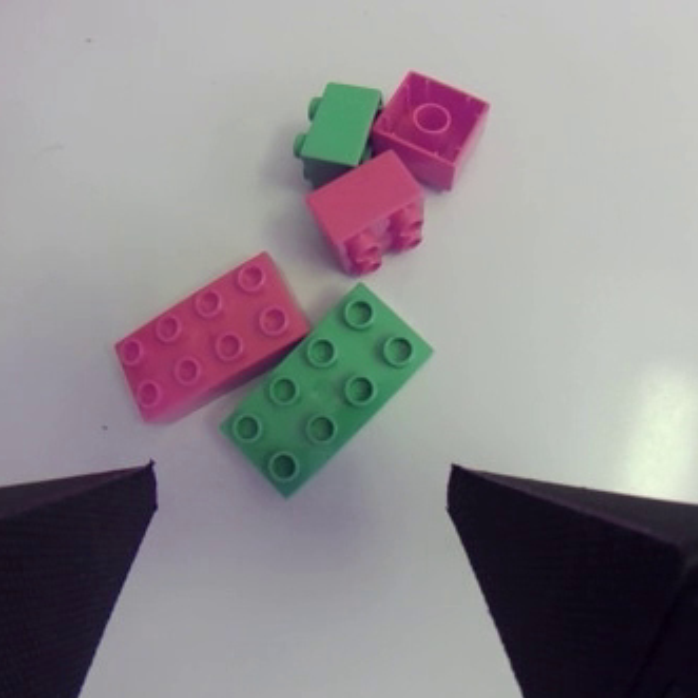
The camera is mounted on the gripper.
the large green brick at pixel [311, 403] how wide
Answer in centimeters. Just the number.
3
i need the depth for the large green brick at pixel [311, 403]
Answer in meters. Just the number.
0.14
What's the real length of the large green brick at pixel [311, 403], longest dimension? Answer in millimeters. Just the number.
62
